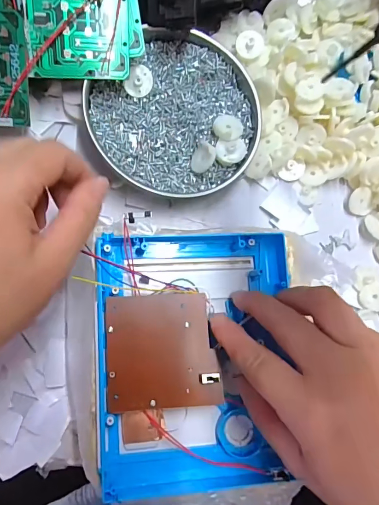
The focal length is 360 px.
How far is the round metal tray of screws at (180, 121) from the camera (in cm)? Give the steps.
Endpoints: (82, 112), (261, 112)
Actual size ≈ 14.2 cm
Size in the image = 261 − 82 = 179 px
Distance = focal length × actual size ÷ size in the image = 360 × 14.2 ÷ 179 = 28.6 cm
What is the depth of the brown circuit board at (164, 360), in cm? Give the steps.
Endpoints: (164, 293), (164, 409)
Actual size ≈ 7.6 cm
Size in the image = 409 − 293 = 116 px
Distance = focal length × actual size ÷ size in the image = 360 × 7.6 ÷ 116 = 23.6 cm
